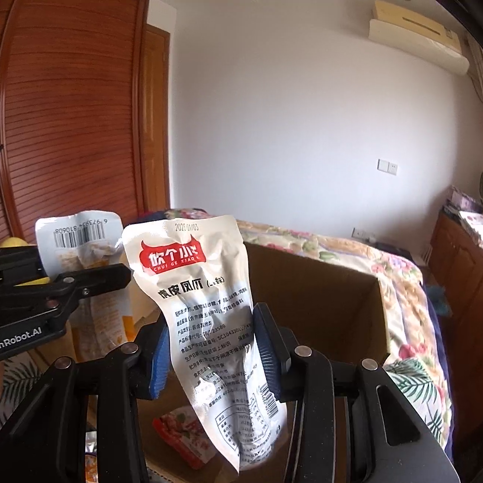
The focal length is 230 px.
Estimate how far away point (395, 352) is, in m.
0.469
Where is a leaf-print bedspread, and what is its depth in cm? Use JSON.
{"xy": [352, 253], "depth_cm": 95.3}
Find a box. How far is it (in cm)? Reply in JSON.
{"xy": [331, 305], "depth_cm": 23.7}
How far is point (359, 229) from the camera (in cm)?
161.6
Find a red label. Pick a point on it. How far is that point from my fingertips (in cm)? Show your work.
Where the fingertips would meet: pixel (217, 309), depth ≈ 12.9 cm
Red label: pixel (156, 259), depth ≈ 10.4 cm
Ahead = object depth − fingertip depth = 10.4 − 12.9 = -2.5 cm
Right of the fingertips ≈ -2.8 cm
Down from the fingertips ≈ -3.1 cm
Distance = √(ahead² + right² + down²) = √((-2.5)² + (-2.8)² + (-3.1)²) = 4.9 cm
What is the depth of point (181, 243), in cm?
11.2
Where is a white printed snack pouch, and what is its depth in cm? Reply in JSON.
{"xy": [191, 265], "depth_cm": 11.0}
